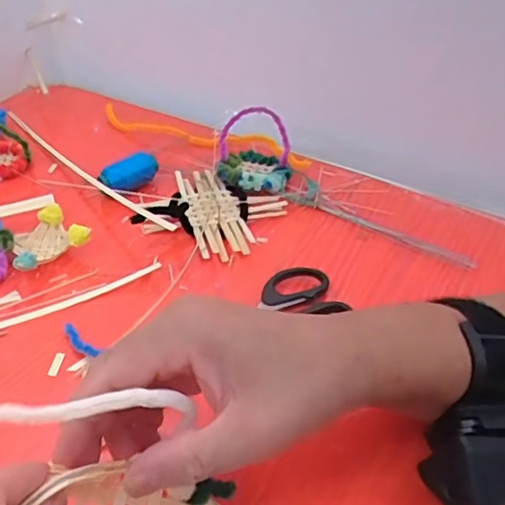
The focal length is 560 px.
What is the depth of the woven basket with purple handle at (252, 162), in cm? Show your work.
Endpoints: (255, 106), (255, 193)
Real size ≈ 7.8 cm
Size in the image = 193 − 106 = 87 px
Distance from the camera = focal length × real size / size in the image = 560 × 7.8 / 87 = 50.2 cm
